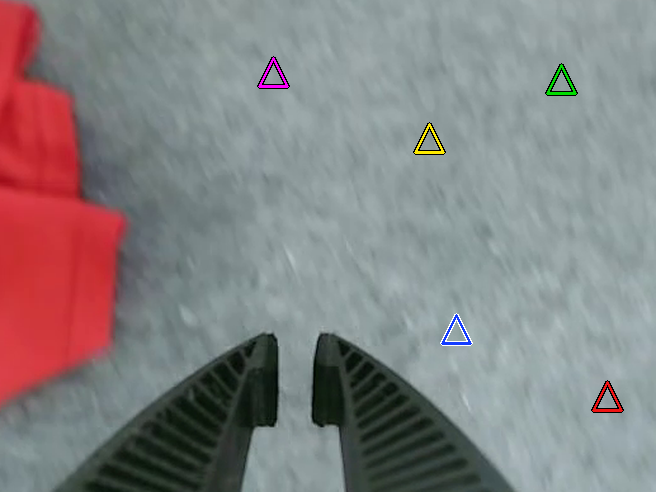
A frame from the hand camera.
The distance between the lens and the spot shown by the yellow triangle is 27.4 centimetres.
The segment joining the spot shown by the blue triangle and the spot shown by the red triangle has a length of 6.7 centimetres.
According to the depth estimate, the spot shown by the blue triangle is 25.4 centimetres from the camera.
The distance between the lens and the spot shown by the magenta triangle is 29.2 centimetres.
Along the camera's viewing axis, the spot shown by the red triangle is 24.4 centimetres out.
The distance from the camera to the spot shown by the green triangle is 27.1 centimetres.
